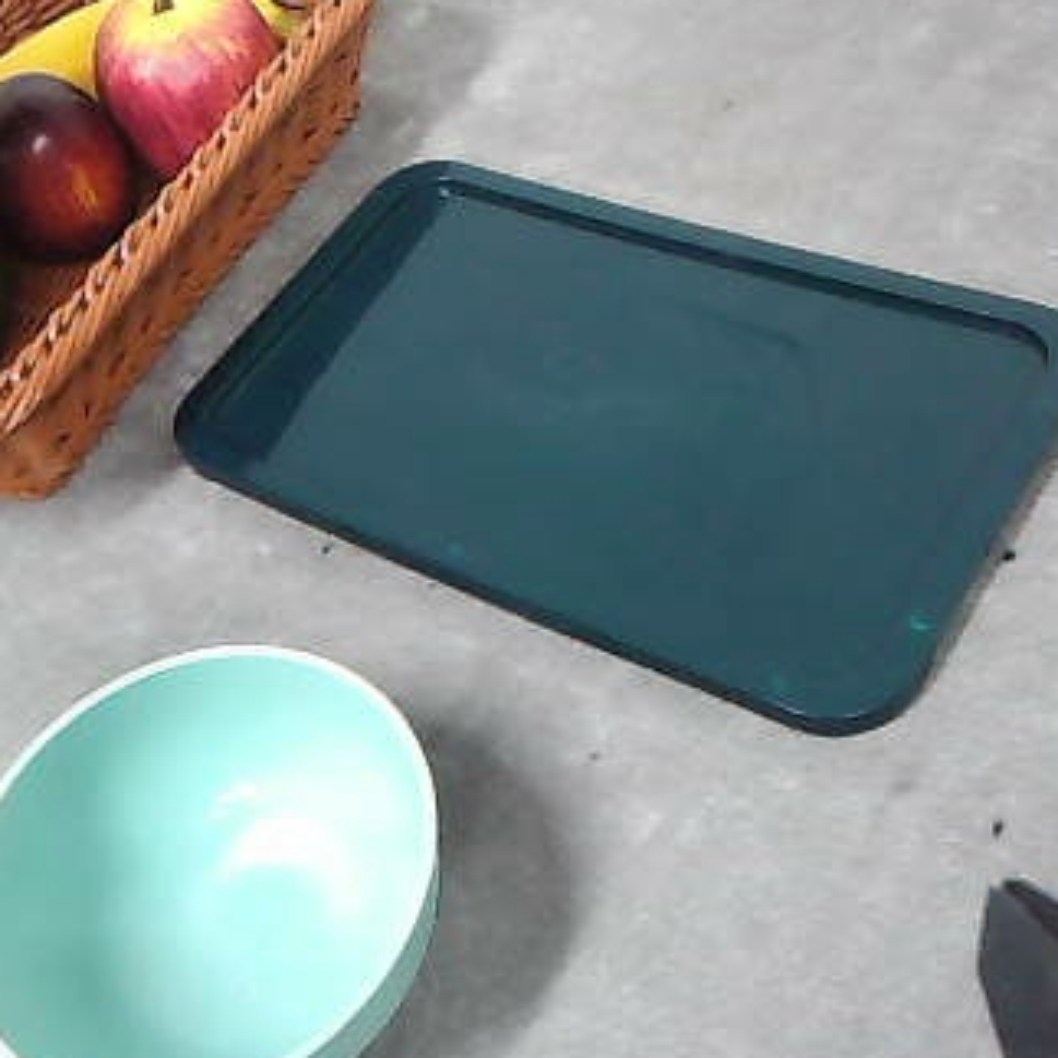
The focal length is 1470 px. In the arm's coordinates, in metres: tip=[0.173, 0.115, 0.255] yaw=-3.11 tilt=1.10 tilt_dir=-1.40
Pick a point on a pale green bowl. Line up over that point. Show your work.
Pale green bowl: pixel (201, 882)
Where the gripper would land: below the image
Gap right in the image ≈ -0.128 m
Gap up in the image ≈ 0.142 m
Image right, in the arm's axes = (cos(yaw), sin(yaw)) = (cos(-3.11), sin(-3.11)) = (-1.000, -0.032)
Image up, in the arm's axes = (-sin(yaw), cos(yaw)) = (0.032, -1.000)
Move = gap right · image right + gap up · image up = -0.128 · (-1.000, -0.032) + 0.142 · (0.032, -1.000) = (0.133, -0.138) m
Goal = tip + move = (0.173, 0.115) + (0.133, -0.138) = (0.306, -0.023) m
Length of the move = √(0.133² + (-0.138)²) = 0.192 m
Lined up to begin with (within 0.02 m)? 0.192 ≥ 0.02, so no
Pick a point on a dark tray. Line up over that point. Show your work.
Dark tray: pixel (676, 424)
Where the gripper would land: below the image
Gap right in the image ≈ 0.016 m
Gap up in the image ≈ 0.284 m
Image right, in the arm's axes = (cos(yaw), sin(yaw)) = (cos(-3.11), sin(-3.11)) = (-1.000, -0.032)
Image up, in the arm's axes = (-sin(yaw), cos(yaw)) = (0.032, -1.000)
Move = gap right · image right + gap up · image up = 0.016 · (-1.000, -0.032) + 0.284 · (0.032, -1.000) = (-0.007, -0.285) m
Goal = tip + move = (0.173, 0.115) + (-0.007, -0.285) = (0.166, -0.170) m
Length of the move = √((-0.007)² + (-0.285)²) = 0.285 m
Lined up to begin with (within 0.02 m)? 0.285 ≥ 0.02, so no
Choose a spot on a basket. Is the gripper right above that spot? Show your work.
Basket: pixel (198, 171)
Where the gripper would land: below the image
Gap right in the image ≈ -0.128 m
Gap up in the image ≈ 0.378 m
Image right, in the arm's axes = (cos(yaw), sin(yaw)) = (cos(-3.11), sin(-3.11)) = (-1.000, -0.032)
Image up, in the arm's axes = (-sin(yaw), cos(yaw)) = (0.032, -1.000)
Move = gap right · image right + gap up · image up = -0.128 · (-1.000, -0.032) + 0.378 · (0.032, -1.000) = (0.140, -0.374) m
Goal = tip + move = (0.173, 0.115) + (0.140, -0.374) = (0.313, -0.259) m
Length of the move = √(0.140² + (-0.374)²) = 0.399 m
Lined up (within 0.02 m)? 0.399 ≥ 0.02, so no
